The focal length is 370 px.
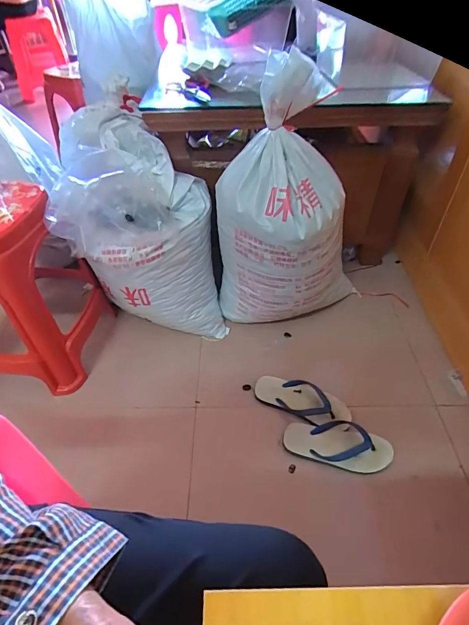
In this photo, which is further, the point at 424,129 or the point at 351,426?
the point at 424,129

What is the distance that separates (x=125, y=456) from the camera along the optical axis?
846 mm

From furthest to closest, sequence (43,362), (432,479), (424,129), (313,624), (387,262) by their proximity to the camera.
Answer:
(387,262)
(424,129)
(43,362)
(432,479)
(313,624)

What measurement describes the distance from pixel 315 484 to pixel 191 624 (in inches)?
20.75

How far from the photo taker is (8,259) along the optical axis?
74.2cm

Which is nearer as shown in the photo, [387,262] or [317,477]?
[317,477]

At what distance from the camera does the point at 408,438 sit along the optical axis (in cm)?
87.1

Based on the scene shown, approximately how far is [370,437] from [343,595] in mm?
603

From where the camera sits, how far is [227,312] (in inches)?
42.91

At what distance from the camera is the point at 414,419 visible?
0.90m

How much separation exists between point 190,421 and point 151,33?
3.379 ft

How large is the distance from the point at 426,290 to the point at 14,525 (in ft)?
3.89

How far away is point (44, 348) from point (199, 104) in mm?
657

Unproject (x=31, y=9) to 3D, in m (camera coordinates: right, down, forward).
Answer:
(-1.134, -1.694, 2.086)

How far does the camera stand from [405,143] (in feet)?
3.30

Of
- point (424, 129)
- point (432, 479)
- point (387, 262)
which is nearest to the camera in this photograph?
point (432, 479)

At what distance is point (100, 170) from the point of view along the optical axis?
94.4cm

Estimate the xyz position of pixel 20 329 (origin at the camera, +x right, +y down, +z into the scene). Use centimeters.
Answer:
(-46.7, 3.7, 81.5)

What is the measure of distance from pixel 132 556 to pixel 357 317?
0.90 metres

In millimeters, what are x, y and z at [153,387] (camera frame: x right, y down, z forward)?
(-236, 218, 1083)

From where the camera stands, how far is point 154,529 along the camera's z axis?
0.38 m

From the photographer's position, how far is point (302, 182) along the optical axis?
2.644ft

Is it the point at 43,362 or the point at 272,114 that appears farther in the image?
the point at 43,362
